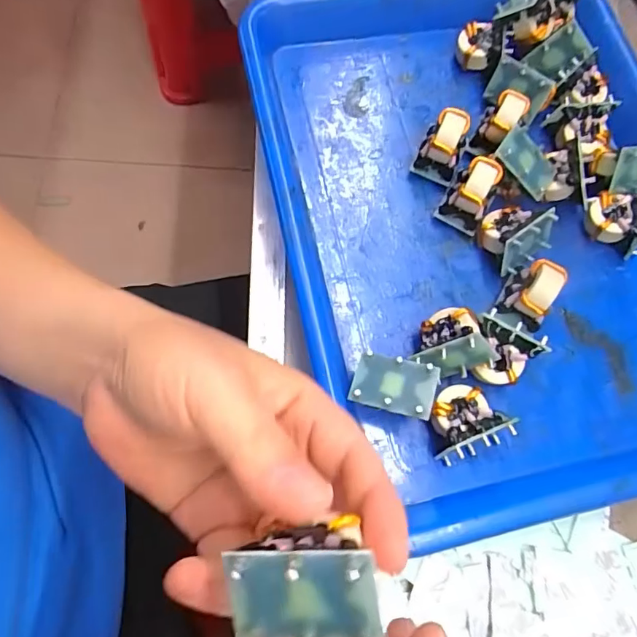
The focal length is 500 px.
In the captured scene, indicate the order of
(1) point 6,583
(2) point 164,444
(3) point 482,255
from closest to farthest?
1. (2) point 164,444
2. (1) point 6,583
3. (3) point 482,255

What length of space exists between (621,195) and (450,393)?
0.533ft

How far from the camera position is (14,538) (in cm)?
24.3

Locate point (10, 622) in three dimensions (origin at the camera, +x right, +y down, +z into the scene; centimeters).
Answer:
(-14.5, 14.3, 23.4)

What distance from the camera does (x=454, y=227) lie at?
11.71 inches

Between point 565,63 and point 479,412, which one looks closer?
point 479,412

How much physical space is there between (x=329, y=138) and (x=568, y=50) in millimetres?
160

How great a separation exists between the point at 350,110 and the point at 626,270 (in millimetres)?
198

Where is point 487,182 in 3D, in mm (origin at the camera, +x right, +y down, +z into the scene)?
(94, -75, 276)

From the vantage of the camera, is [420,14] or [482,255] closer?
[482,255]

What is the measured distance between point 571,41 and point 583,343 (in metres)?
0.189

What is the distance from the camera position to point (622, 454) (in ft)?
0.861

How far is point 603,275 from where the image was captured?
11.74 inches

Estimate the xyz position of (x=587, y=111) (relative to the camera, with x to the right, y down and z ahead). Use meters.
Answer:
(0.165, -0.127, 0.305)

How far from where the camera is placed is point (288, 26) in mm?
322

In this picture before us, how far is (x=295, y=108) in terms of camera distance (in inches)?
12.55

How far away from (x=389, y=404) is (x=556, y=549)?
0.111 meters

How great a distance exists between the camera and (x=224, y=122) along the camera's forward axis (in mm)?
1190

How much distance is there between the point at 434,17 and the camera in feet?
1.113

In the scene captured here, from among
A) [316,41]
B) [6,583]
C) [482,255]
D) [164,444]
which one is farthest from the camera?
[316,41]

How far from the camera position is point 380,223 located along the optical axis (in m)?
0.301

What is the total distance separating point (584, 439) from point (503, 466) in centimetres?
4.8

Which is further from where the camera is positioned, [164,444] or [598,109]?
[598,109]
